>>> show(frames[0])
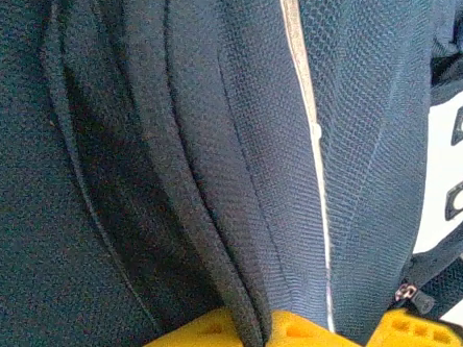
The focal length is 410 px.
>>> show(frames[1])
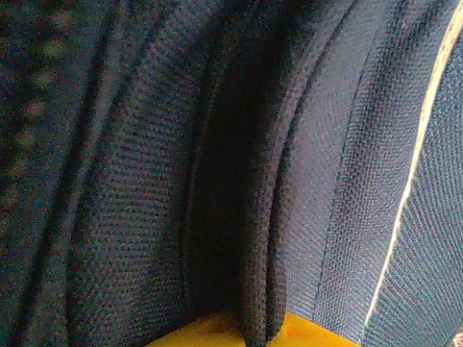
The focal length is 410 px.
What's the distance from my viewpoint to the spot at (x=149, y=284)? Along the camera's viewing axis, the spot at (x=149, y=284) is 80 mm out.
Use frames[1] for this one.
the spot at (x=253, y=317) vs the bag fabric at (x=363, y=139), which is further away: Of the spot at (x=253, y=317) and the bag fabric at (x=363, y=139), the more distant from the viewpoint is the bag fabric at (x=363, y=139).
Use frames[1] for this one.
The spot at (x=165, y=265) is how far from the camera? Along the camera's viewing axis, the spot at (x=165, y=265) is 82 mm out.
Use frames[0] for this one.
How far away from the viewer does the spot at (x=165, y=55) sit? By my estimate, the spot at (x=165, y=55) is 72 mm from the camera.
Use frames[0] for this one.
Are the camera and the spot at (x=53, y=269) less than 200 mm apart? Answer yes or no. yes
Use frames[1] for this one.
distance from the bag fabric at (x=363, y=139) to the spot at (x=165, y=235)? From the bag fabric at (x=363, y=139) to the spot at (x=165, y=235) it is 51 mm.
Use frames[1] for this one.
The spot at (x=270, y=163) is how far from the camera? Looking through the camera, the spot at (x=270, y=163) is about 73 mm away.
